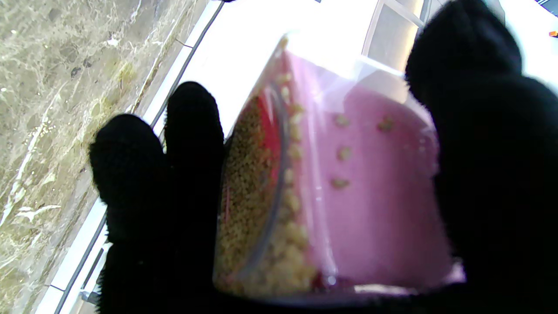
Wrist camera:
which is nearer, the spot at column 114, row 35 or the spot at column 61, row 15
The spot at column 61, row 15.
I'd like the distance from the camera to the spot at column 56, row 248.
About 34.1 cm.
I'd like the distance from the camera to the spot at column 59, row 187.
About 28.6 cm.
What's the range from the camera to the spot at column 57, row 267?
About 37.1 cm.
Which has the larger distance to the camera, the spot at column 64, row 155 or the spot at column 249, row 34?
The spot at column 249, row 34.
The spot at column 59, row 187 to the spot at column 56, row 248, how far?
About 12.4 cm.
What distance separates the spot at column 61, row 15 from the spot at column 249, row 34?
About 39.5 cm.
